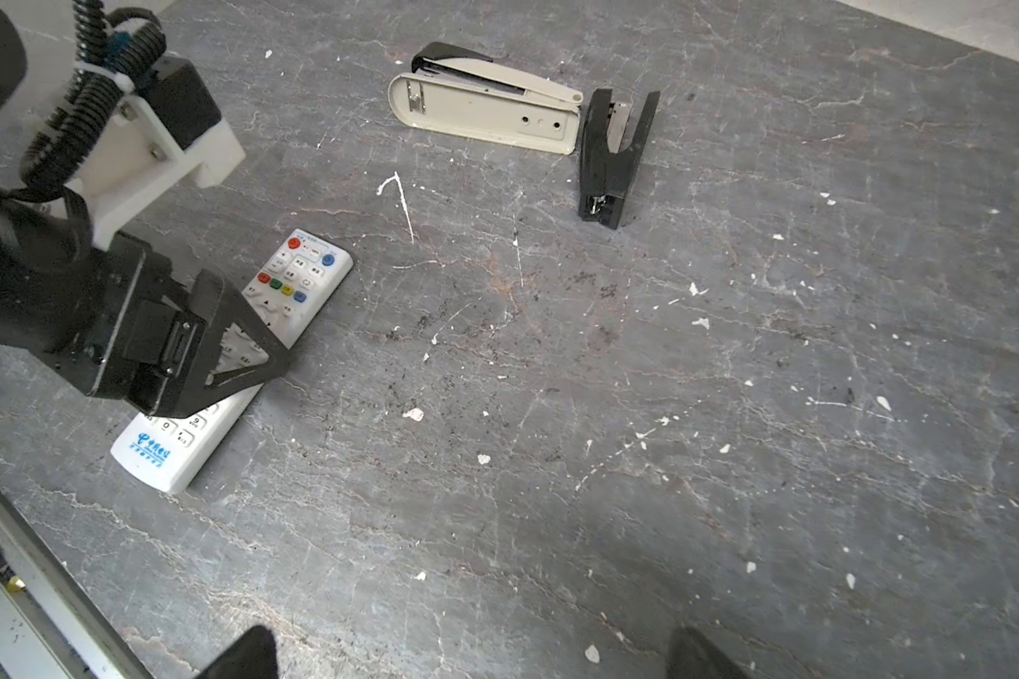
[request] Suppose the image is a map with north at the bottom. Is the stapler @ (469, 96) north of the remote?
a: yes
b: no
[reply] b
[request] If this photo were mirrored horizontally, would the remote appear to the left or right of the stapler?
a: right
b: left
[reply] a
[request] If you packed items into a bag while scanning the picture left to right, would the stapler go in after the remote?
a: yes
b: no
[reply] a
